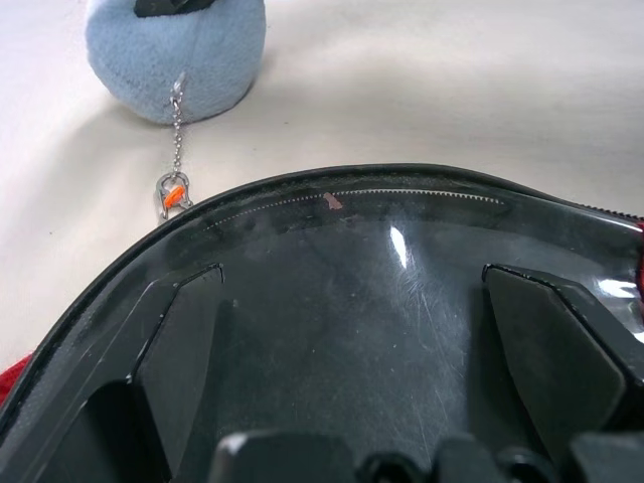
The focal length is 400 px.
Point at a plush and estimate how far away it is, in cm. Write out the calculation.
Pixel: (213, 44)
Opposite edges: (90, 61), (260, 61)
Span in pixels = 260 - 90 = 170 px
Actual span ~ 6.8 cm
Depth = focal length * actual span / span in pixels = 400 * 6.8 / 170 = 16.0 cm
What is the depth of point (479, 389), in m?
0.09
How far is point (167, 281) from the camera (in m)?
0.08
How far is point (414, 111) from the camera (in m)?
0.17
